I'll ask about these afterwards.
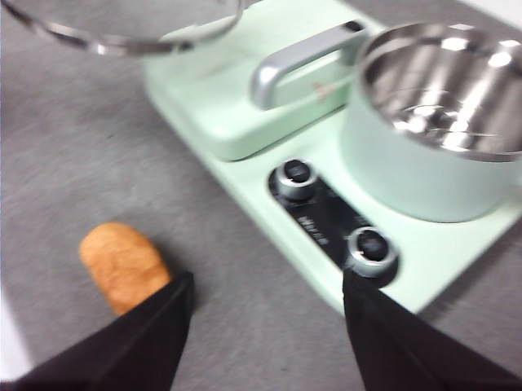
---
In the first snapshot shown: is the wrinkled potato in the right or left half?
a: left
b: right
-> a
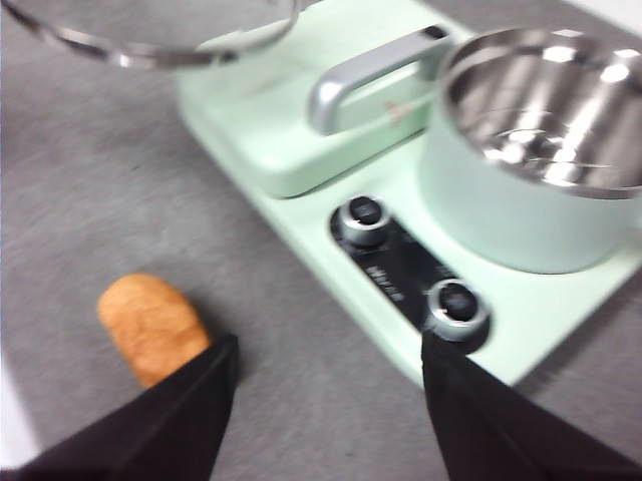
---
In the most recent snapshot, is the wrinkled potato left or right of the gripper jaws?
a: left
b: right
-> a
